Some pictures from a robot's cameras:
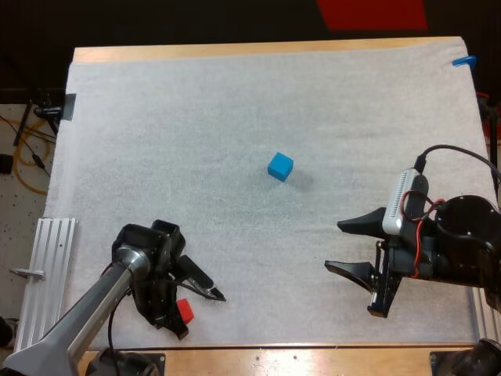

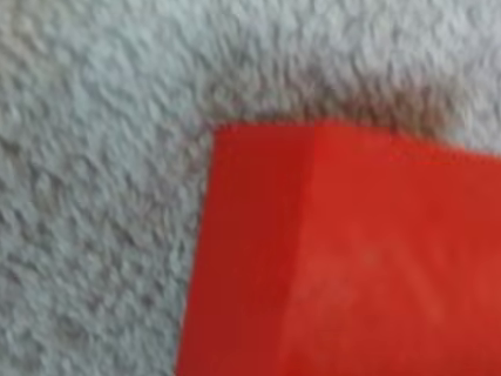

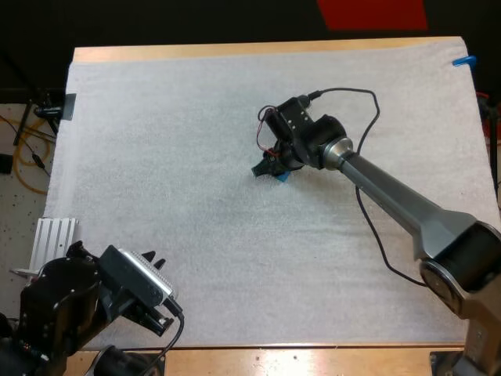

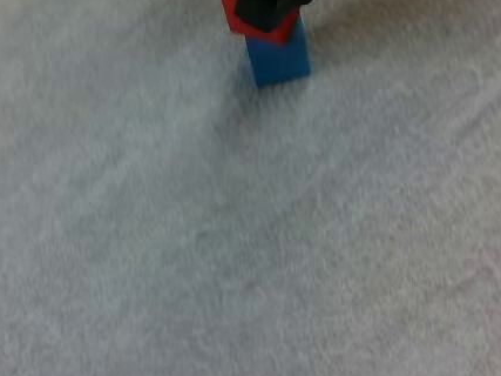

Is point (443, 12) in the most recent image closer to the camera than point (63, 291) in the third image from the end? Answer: no
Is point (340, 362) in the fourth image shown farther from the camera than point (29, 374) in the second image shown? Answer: yes
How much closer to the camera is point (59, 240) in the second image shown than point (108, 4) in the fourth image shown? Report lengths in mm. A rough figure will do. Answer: 478
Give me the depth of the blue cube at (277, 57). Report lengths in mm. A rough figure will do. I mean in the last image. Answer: 490
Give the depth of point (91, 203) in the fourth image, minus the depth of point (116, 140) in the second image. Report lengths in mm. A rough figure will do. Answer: 396
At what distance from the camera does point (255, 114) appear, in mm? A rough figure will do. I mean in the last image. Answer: 501
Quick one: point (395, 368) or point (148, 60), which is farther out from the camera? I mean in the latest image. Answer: point (148, 60)
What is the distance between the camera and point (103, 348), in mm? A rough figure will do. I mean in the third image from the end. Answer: 117
